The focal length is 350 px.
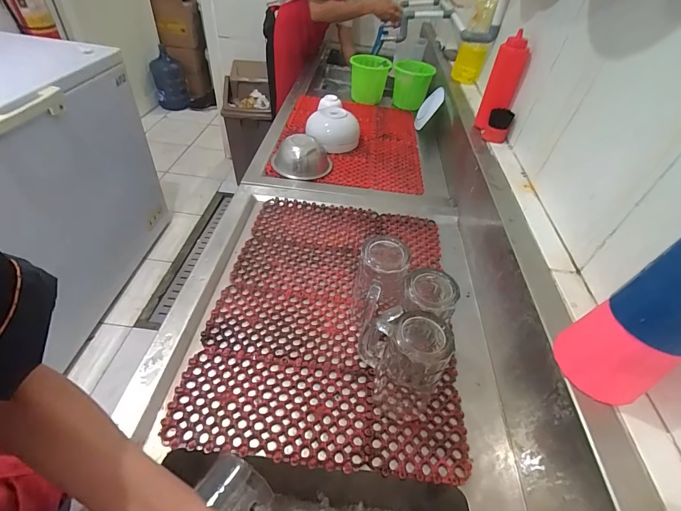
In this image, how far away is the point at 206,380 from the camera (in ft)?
1.732

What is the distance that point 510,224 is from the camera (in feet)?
1.988

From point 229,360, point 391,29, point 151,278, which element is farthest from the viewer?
point 151,278

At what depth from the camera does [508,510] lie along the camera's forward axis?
45.3 cm

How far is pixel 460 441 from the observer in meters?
0.494

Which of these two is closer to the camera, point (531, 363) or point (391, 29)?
point (531, 363)

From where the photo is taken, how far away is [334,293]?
0.674 metres

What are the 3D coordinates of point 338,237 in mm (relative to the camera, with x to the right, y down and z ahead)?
(-6, -42, 794)

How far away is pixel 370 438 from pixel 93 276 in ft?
6.095

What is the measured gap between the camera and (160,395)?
50.7 centimetres

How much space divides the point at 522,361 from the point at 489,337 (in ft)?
0.360

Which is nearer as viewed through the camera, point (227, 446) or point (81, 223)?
point (227, 446)

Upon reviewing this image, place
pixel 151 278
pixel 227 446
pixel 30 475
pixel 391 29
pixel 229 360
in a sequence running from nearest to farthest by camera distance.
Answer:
pixel 30 475 → pixel 227 446 → pixel 229 360 → pixel 391 29 → pixel 151 278

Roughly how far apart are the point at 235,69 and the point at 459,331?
243.7 cm

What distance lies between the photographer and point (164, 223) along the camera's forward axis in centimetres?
207.2

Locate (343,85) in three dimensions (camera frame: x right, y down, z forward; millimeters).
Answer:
(14, -877, 1783)

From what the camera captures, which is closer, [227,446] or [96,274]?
[227,446]

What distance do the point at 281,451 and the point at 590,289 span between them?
496mm

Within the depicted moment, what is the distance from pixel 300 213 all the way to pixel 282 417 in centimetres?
48.8

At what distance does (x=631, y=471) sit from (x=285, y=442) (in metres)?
0.386

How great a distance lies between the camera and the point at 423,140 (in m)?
1.264

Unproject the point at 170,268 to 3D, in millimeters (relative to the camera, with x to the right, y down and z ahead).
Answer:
(-956, 74, 1942)

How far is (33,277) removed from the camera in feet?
0.796
